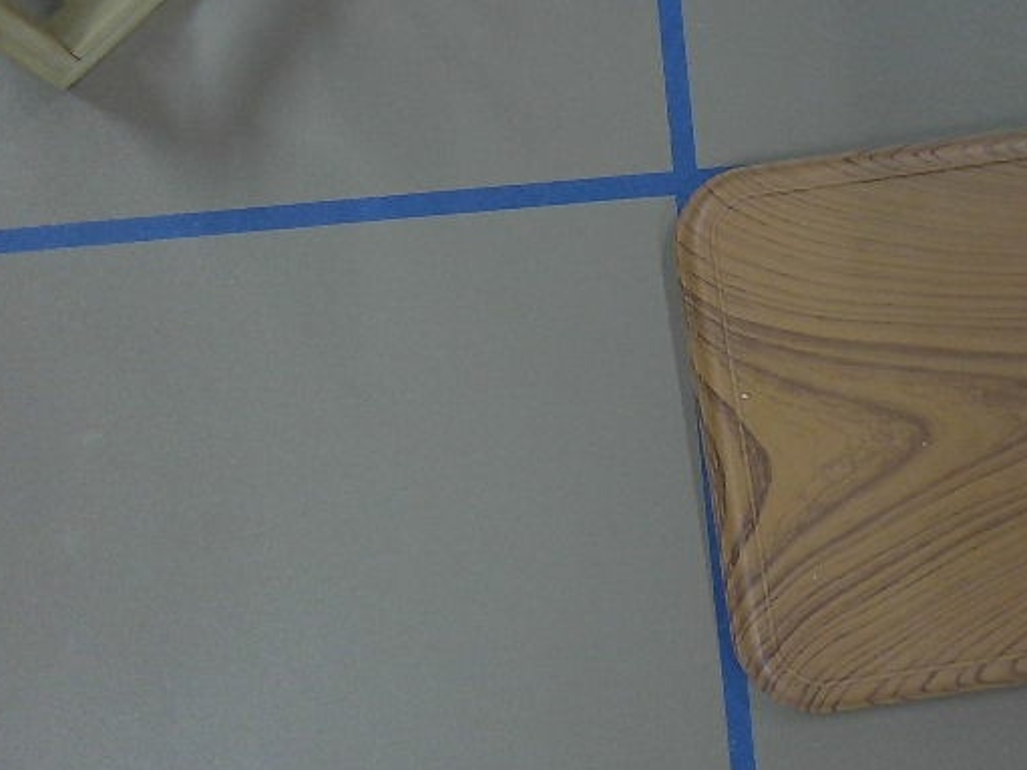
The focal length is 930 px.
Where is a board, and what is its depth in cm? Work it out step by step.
Pixel: (967, 429)
Edge pixels: (946, 146), (1019, 684)
Size in the image = √((1019 - 946)² + (684 - 146)²) = 543 px
True size ≈ 21.1 cm
Distance = focal length × true size / size in the image = 930 × 21.1 / 543 = 36.1 cm
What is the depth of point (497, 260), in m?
0.384
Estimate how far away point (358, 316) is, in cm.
38.2
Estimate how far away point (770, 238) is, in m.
0.372
